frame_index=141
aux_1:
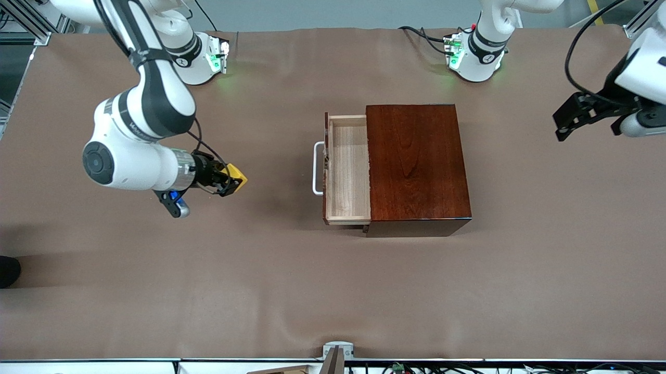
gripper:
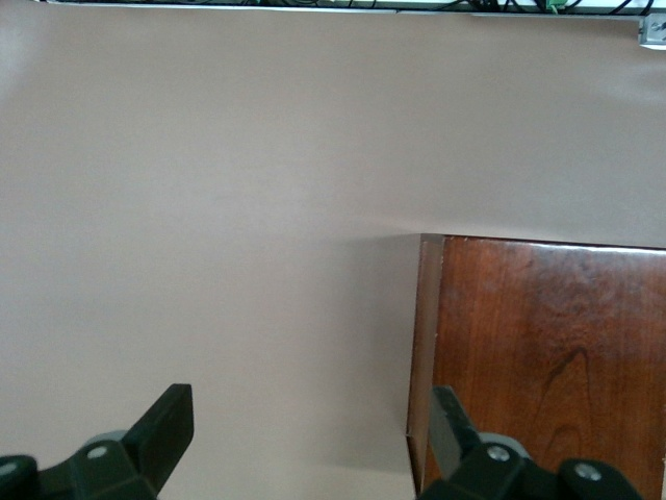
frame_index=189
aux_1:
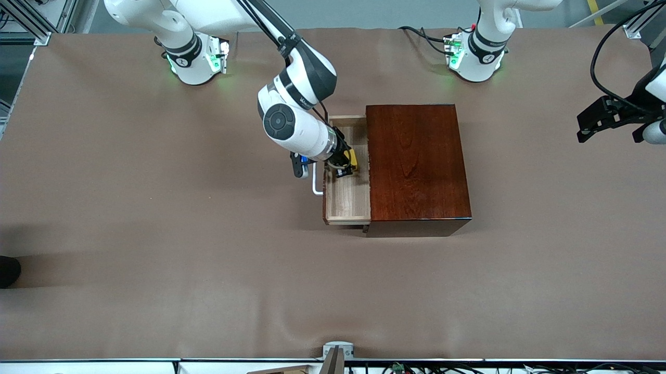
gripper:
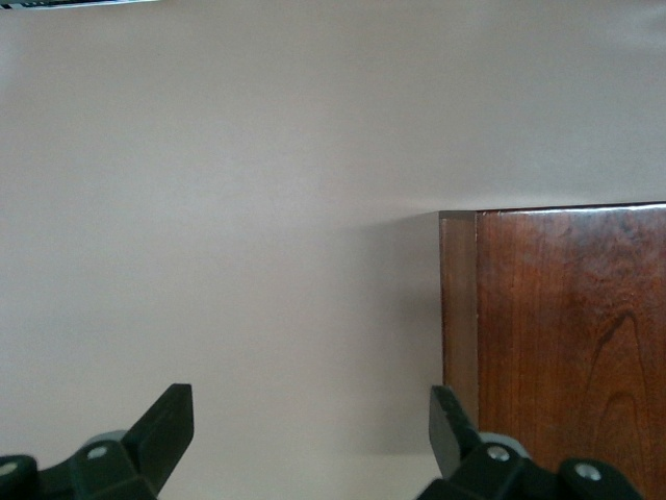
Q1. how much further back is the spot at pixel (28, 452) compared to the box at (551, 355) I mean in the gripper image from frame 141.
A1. Around 29.0 cm deeper.

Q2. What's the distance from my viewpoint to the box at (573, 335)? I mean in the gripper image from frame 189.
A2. I'd estimate 42.9 cm.

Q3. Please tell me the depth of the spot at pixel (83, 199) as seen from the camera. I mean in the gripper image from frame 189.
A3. About 66.5 cm.

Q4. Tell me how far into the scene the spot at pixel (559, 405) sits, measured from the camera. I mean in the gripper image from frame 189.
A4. That's 43.7 cm.

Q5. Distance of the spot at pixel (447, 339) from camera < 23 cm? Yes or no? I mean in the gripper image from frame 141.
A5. no

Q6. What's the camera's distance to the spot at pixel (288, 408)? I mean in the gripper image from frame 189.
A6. Looks like 67.9 cm.

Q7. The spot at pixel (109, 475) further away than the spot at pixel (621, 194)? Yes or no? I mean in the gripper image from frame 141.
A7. no

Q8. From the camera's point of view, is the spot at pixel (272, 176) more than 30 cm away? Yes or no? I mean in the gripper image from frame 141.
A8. yes

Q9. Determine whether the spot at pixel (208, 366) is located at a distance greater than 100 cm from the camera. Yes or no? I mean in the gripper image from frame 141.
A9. no

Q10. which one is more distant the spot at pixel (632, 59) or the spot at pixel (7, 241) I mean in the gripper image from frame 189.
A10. The spot at pixel (7, 241), by depth.

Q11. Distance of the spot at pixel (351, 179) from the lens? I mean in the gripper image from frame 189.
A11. The spot at pixel (351, 179) sits about 63.4 cm away.

